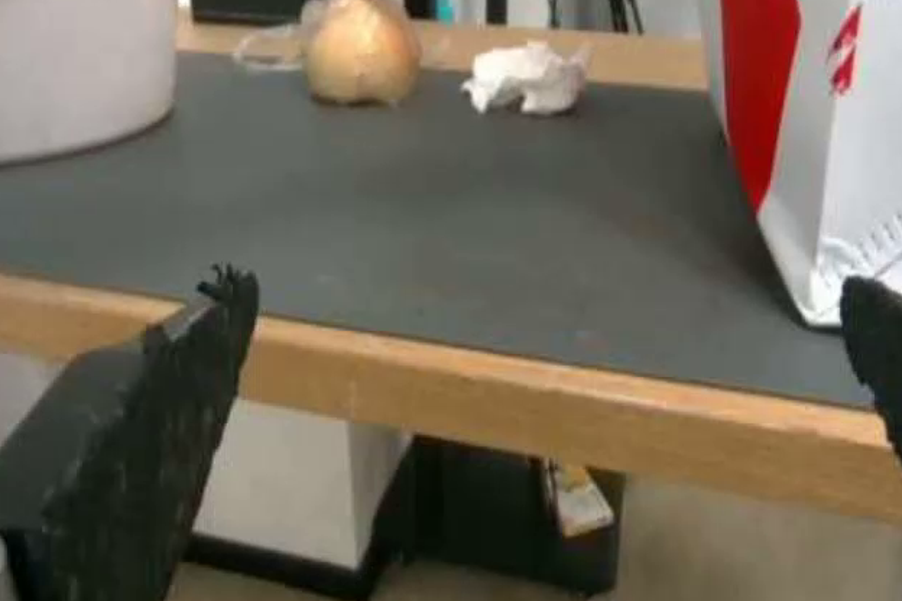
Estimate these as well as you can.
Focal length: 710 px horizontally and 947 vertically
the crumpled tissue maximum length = 9.3 centimeters
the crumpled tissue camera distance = 52.3 centimeters
